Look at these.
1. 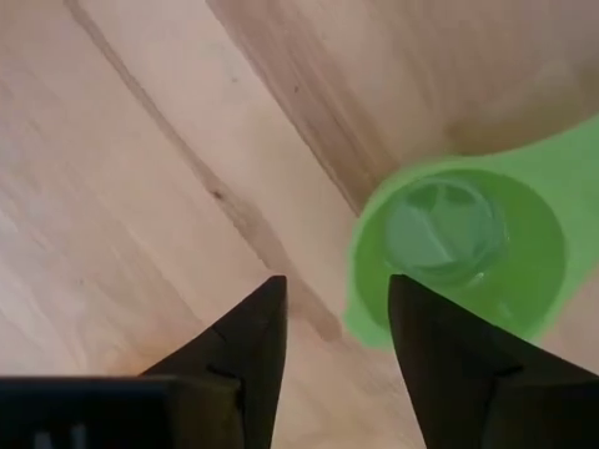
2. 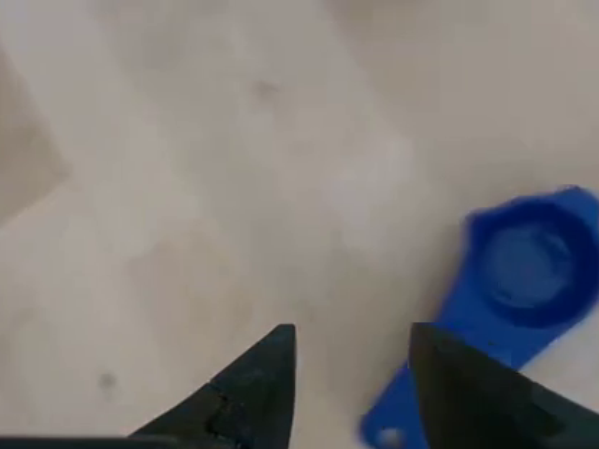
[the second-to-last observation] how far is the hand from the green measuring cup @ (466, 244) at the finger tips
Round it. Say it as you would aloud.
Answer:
Seven centimetres
